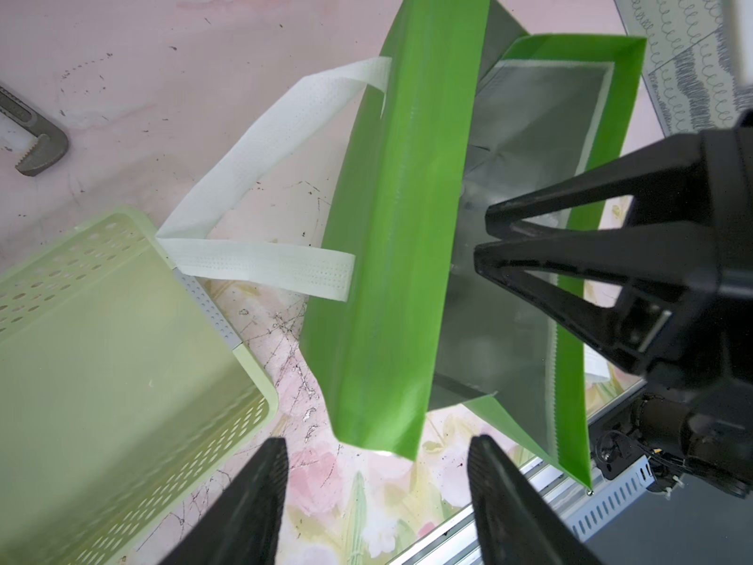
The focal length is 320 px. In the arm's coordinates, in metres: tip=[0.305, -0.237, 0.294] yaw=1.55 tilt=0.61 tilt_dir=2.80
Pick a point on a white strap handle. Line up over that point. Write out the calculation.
White strap handle: pixel (313, 271)
Spot straight below the gripper: (361, 419)
Gap right in the picture: about -0.019 m
Gap up in the picture: about 0.059 m
Picture right, in the arm's axes = (cos(yaw), sin(yaw)) = (cos(1.55), sin(1.55)) = (0.021, 1.000)
Picture up, in the arm's axes = (-sin(yaw), cos(yaw)) = (-1.000, 0.021)
Move = gap right * picture right + gap up * picture up = -0.019 * (0.021, 1.000) + 0.059 * (-1.000, 0.021) = (-0.059, -0.018) m
Target = tip + move = (0.305, -0.237) + (-0.059, -0.018) = (0.246, -0.255) m
Distance to move = sqrt((-0.059)^2 + (-0.018)^2) = 0.062 m
Lined up before the move (within 0.02 m)? 0.062 >= 0.02, so no
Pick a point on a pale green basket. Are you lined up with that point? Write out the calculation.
Pale green basket: pixel (97, 397)
Spot straight below the gripper: (361, 419)
Gap right in the picture: about -0.226 m
Gap up in the picture: about -0.037 m (measured parallel to the ground, though from here the point appears above the landing spot)
Picture right, in the arm's axes = (cos(yaw), sin(yaw)) = (cos(1.55), sin(1.55)) = (0.021, 1.000)
Picture up, in the arm's axes = (-sin(yaw), cos(yaw)) = (-1.000, 0.021)
Move = gap right * picture right + gap up * picture up = -0.226 * (0.021, 1.000) + (-0.037) * (-1.000, 0.021) = (0.032, -0.227) m
Target = tip + move = (0.305, -0.237) + (0.032, -0.227) = (0.337, -0.464) m
Distance to move = sqrt(0.032^2 + (-0.227)^2) = 0.229 m
Lined up (within 0.02 m)? 0.229 >= 0.02, so no
